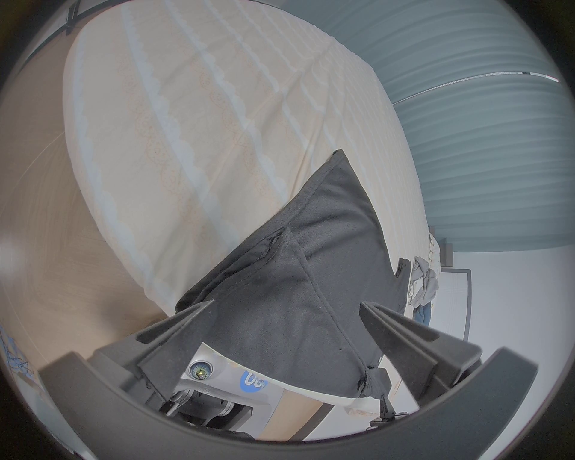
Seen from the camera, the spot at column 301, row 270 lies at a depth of 17.3cm.
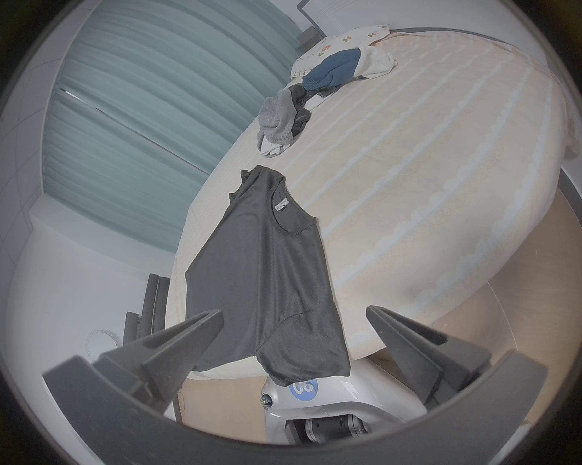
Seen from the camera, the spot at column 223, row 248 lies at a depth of 46.2cm.
